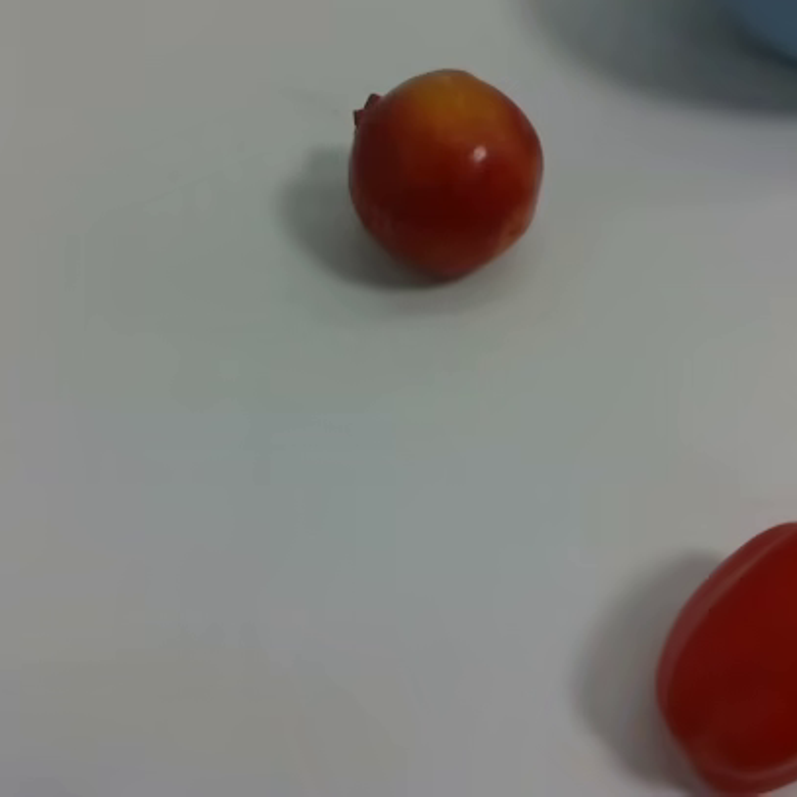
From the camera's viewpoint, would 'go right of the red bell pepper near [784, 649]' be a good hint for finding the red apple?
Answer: no
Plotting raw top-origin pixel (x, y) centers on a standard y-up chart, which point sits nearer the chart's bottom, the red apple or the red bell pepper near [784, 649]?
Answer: the red apple
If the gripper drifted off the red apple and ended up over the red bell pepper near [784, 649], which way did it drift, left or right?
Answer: right
